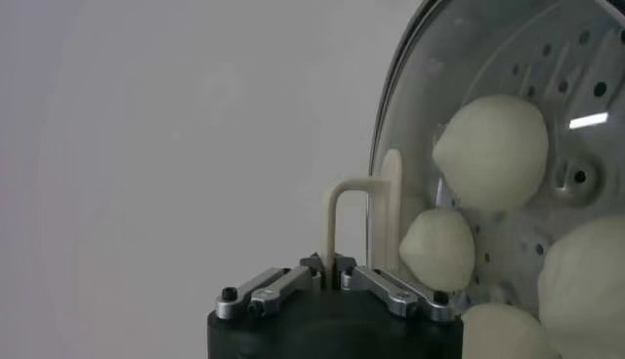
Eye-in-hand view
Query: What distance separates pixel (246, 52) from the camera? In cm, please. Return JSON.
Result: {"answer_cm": 49}
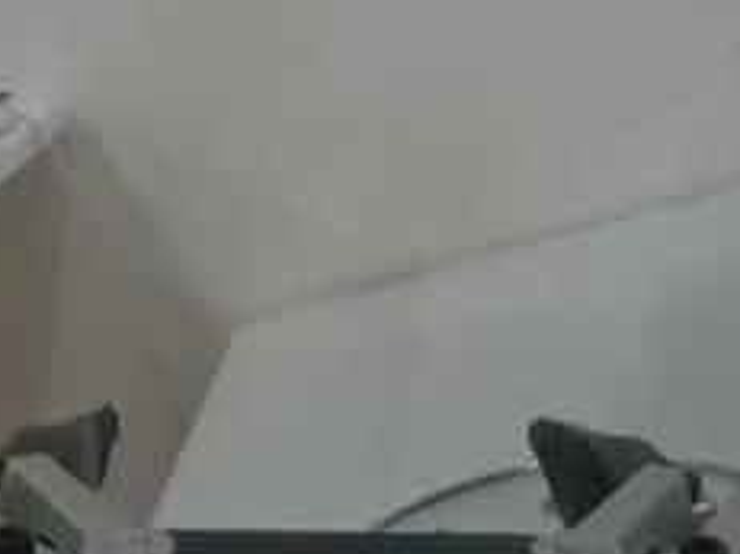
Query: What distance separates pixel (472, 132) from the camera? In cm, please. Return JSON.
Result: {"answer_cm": 73}
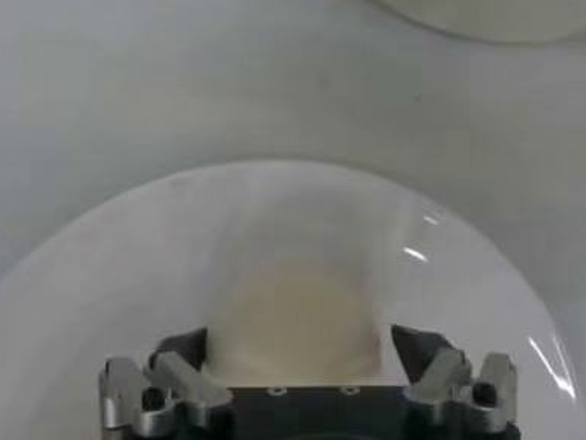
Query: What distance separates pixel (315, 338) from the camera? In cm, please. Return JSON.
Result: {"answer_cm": 24}
